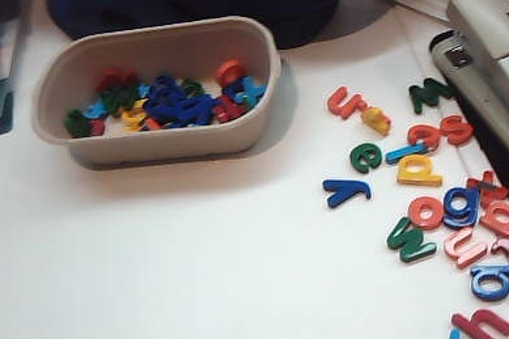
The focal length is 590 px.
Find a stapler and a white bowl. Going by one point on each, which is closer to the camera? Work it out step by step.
Stapler: pixel (486, 58), depth ≈ 40.6 cm
White bowl: pixel (183, 50), depth ≈ 48.4 cm
Compare the depths: 40.6 < 48.4
Closer to the camera: stapler
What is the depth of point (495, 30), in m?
0.398
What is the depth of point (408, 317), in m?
0.371
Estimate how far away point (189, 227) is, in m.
0.434
